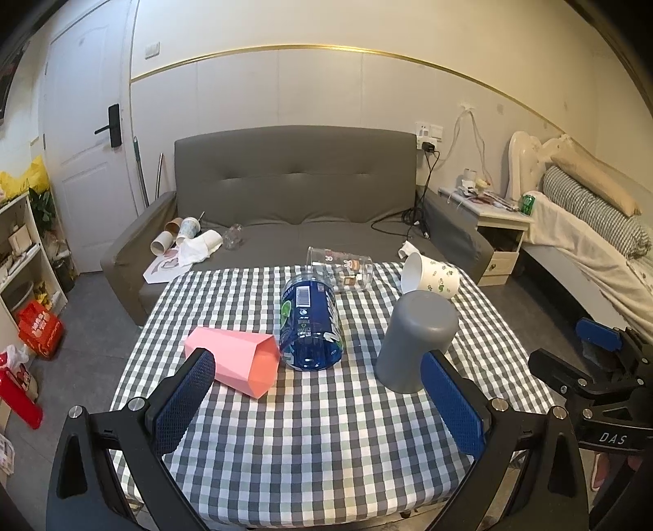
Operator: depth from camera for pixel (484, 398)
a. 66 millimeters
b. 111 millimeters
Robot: a
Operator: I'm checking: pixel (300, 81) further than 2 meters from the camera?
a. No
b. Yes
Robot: a
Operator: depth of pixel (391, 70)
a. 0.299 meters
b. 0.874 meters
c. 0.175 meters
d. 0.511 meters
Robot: b
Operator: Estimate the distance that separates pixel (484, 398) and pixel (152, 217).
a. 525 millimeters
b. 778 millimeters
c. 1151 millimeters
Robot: c
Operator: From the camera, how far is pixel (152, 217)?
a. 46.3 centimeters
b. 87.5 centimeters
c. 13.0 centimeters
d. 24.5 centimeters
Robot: b
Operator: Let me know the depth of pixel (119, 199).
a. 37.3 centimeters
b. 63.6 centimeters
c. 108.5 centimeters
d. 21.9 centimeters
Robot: c
